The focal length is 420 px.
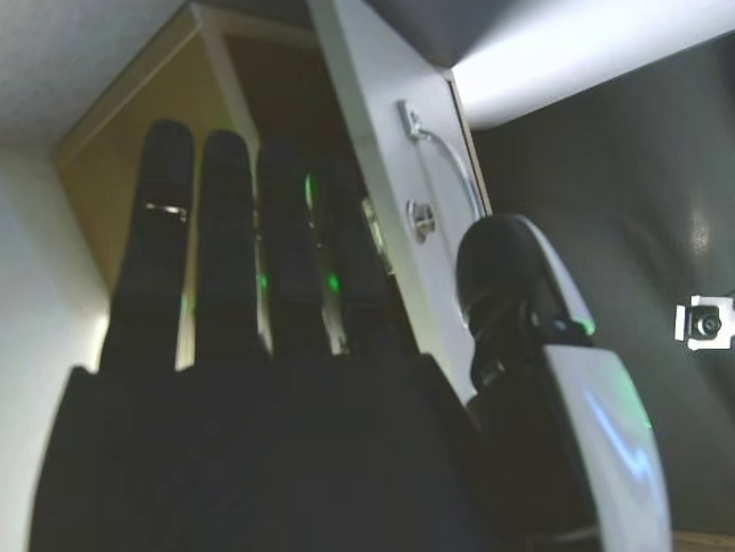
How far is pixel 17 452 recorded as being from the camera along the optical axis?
249 millimetres

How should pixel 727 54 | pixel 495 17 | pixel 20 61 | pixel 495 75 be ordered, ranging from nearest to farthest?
pixel 20 61
pixel 495 17
pixel 495 75
pixel 727 54

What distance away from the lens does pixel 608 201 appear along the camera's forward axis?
0.857 metres

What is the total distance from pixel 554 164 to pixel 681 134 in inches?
9.10

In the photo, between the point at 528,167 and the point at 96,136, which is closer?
the point at 96,136

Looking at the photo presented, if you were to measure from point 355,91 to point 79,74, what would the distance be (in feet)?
0.524

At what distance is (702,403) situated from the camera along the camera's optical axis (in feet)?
2.786

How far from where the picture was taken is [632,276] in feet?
2.851

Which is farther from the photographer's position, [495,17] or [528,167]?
[528,167]

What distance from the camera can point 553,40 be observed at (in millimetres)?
429

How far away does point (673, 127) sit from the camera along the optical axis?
772 millimetres

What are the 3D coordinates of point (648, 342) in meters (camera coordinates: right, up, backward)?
(0.617, -0.145, -0.882)

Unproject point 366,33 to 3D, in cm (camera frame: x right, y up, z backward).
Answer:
(-0.1, 12.3, -21.9)

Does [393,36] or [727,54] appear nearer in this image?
[393,36]

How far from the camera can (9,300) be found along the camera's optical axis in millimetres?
270

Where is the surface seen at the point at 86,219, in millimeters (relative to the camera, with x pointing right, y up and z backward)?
(-209, 42, -315)

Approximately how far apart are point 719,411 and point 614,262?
15.70 inches

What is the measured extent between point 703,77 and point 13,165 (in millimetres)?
996

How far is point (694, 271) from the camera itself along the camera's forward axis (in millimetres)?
814

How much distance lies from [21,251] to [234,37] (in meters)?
0.208

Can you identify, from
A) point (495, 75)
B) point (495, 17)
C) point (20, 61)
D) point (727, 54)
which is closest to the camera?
point (20, 61)

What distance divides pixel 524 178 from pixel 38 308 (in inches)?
34.96

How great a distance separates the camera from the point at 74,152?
298mm
